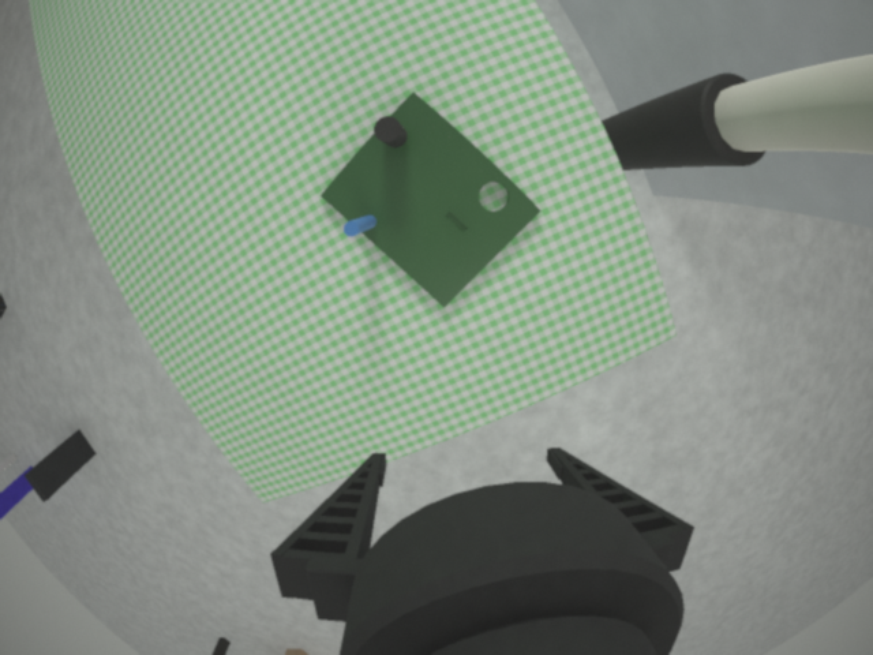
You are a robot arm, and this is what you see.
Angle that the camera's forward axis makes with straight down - 19 deg
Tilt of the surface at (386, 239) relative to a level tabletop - 0 deg
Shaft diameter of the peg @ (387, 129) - 19 mm
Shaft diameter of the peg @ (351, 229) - 11 mm
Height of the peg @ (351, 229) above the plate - 64 mm
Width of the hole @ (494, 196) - 25 mm
